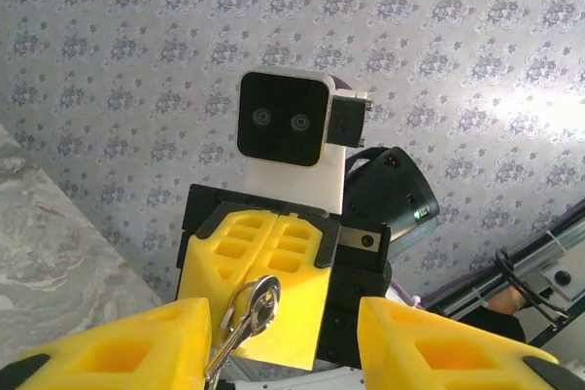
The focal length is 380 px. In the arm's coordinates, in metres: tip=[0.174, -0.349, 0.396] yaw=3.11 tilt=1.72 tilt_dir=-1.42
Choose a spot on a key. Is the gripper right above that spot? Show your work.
Key: pixel (264, 298)
Where the gripper would land: (232, 356)
Gap right in the picture ≈ -0.001 m
Gap up in the picture ≈ 0.014 m
Picture right, in the arm's axes = (cos(yaw), sin(yaw)) = (cos(3.11), sin(3.11)) = (-1.000, 0.032)
Picture up, in the arm's axes = (-sin(yaw), cos(yaw)) = (-0.032, -1.000)
Move = gap right × picture right + gap up × picture up = -0.001 × (-1.000, 0.032) + 0.014 × (-0.032, -1.000) = (0.001, -0.014) m
New position = tip + move = (0.174, -0.349) + (0.001, -0.014) = (0.175, -0.363) m
Length of the move = √(0.001² + (-0.014)²) = 0.014 m
Lined up (within 0.02 m)? 0.014 < 0.02, so yes
